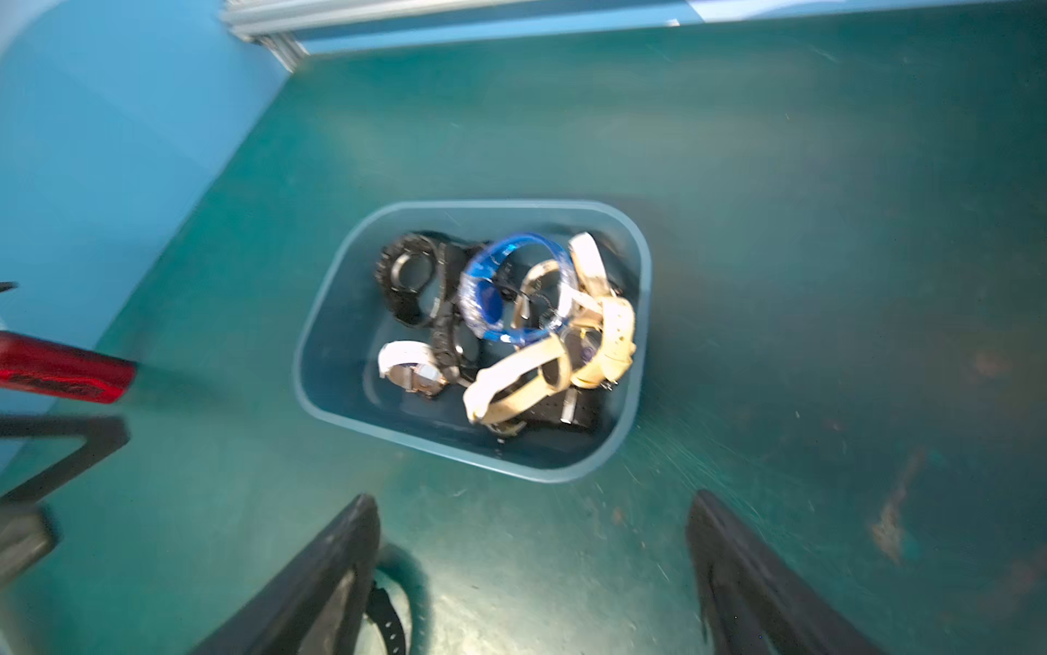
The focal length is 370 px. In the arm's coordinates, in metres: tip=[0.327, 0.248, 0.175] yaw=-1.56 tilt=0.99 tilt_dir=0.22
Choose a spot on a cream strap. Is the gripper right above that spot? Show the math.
Cream strap: at (540, 353)
Where the gripper would land: (596, 528)
Error right in the picture ≈ -0.020 m
Error up in the picture ≈ 0.089 m
Picture right, in the arm's axes = (cos(yaw), sin(yaw)) = (cos(-1.56), sin(-1.56)) = (0.011, -1.000)
Picture up, in the arm's axes = (-sin(yaw), cos(yaw)) = (1.000, 0.011)
Move = error right × picture right + error up × picture up = -0.020 × (0.011, -1.000) + 0.089 × (1.000, 0.011) = (0.089, 0.021) m
Target = tip + move = (0.327, 0.248) + (0.089, 0.021) = (0.416, 0.269) m
Distance to move = √(0.089² + 0.021²) = 0.091 m
Lined up (within 0.02 m)? 0.091 ≥ 0.02, so no
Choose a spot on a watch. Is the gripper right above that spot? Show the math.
Watch: at (431, 246)
Where the gripper would land: (596, 528)
Error right in the picture ≈ -0.108 m
Error up in the picture ≈ 0.183 m
Picture right, in the arm's axes = (cos(yaw), sin(yaw)) = (cos(-1.56), sin(-1.56)) = (0.011, -1.000)
Picture up, in the arm's axes = (-sin(yaw), cos(yaw)) = (1.000, 0.011)
Move = error right × picture right + error up × picture up = -0.108 × (0.011, -1.000) + 0.183 × (1.000, 0.011) = (0.182, 0.110) m
Target = tip + move = (0.327, 0.248) + (0.182, 0.110) = (0.509, 0.358) m
Distance to move = √(0.182² + 0.110²) = 0.213 m
Lined up (within 0.02 m)? 0.213 ≥ 0.02, so no
